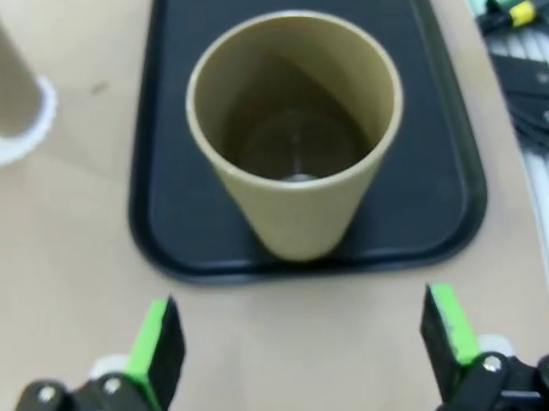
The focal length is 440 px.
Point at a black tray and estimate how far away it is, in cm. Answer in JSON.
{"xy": [447, 162], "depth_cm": 32.2}
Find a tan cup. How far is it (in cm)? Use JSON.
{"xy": [296, 136], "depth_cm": 28.1}
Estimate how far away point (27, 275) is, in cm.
30.8
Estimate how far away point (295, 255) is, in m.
0.275
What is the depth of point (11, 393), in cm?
26.6
